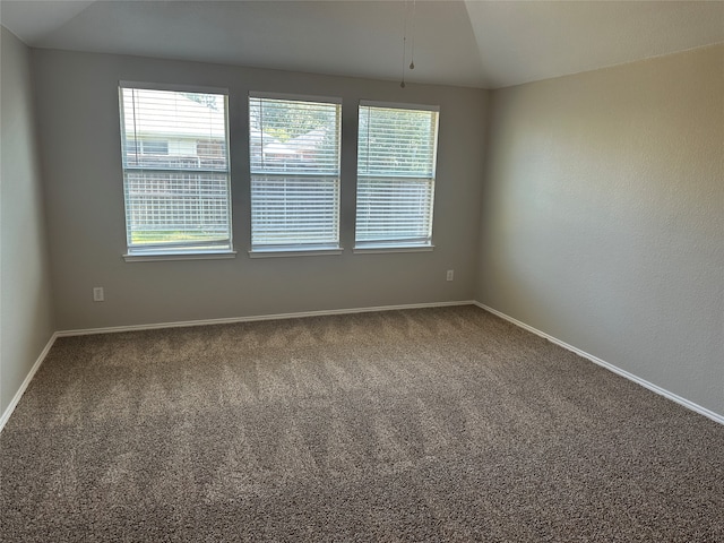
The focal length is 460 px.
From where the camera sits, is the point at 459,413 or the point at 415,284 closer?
the point at 459,413

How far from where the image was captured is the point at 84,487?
2088 mm

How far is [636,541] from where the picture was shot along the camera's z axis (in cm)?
186

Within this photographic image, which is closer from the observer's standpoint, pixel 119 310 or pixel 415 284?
pixel 119 310

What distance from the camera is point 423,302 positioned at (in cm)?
502

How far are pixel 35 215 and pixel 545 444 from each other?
377 centimetres

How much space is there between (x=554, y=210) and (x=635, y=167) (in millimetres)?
819

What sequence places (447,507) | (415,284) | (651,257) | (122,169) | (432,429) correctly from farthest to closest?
(415,284)
(122,169)
(651,257)
(432,429)
(447,507)

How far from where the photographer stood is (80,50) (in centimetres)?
354

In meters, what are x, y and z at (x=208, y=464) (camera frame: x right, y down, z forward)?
(-0.76, 0.95, 2.28)

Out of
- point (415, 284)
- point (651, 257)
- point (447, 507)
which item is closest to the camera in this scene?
point (447, 507)

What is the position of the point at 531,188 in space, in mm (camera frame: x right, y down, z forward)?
(1570, -772, 4289)

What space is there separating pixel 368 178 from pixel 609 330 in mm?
2506

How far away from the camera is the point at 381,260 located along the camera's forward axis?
4.77 metres

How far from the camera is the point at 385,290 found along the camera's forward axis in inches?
191

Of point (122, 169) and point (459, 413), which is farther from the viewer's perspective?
point (122, 169)

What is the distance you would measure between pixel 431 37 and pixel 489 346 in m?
2.63

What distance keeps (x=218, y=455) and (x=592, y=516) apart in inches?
69.6

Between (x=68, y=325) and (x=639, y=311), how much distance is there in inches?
178

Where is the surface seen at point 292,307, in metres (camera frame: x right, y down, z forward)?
(-0.69, 0.35, 4.55)

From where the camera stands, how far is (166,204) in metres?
3.98

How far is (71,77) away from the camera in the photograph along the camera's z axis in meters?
3.56

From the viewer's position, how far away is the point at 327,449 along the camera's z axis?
7.97ft
